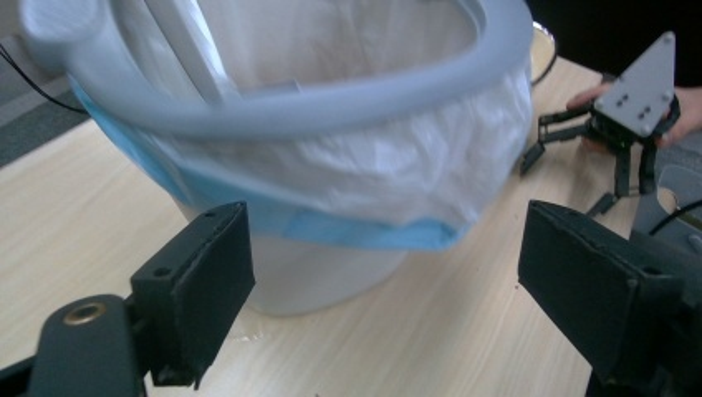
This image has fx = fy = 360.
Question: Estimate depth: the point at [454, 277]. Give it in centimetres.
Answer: 35.8 centimetres

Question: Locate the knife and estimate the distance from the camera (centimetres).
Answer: I'd need a view that shows the knife, and this one doesn't.

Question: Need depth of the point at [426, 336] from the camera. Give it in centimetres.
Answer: 32.4 centimetres

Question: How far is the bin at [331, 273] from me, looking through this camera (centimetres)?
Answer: 27.7 centimetres

